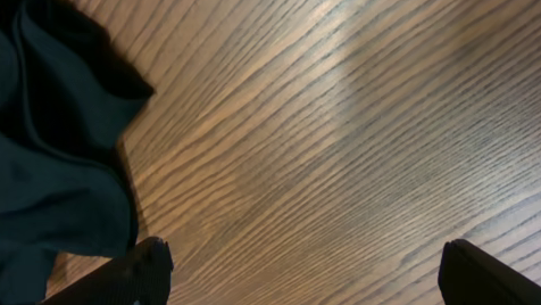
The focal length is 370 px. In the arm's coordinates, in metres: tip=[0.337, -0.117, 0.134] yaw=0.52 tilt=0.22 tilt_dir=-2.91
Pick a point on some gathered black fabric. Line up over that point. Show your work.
Gathered black fabric: pixel (39, 199)
Spot straight below the gripper: (355, 97)
Offset right in the picture ~ -0.246 m
Offset up in the picture ~ -0.097 m
Picture right, in the arm's axes = (cos(yaw), sin(yaw)) = (cos(0.52), sin(0.52)) = (0.868, 0.497)
Picture up, in the arm's axes = (-sin(yaw), cos(yaw)) = (-0.497, 0.868)
Move = offset right * picture right + offset up * picture up = -0.246 * (0.868, 0.497) + (-0.097) * (-0.497, 0.868) = (-0.165, -0.206) m
Target = tip + move = (0.337, -0.117) + (-0.165, -0.206) = (0.172, -0.323) m
Distance to move = sqrt((-0.165)**2 + (-0.206)**2) = 0.264 m
Lined up to begin with (within 0.02 m)? 0.264 >= 0.02, so no
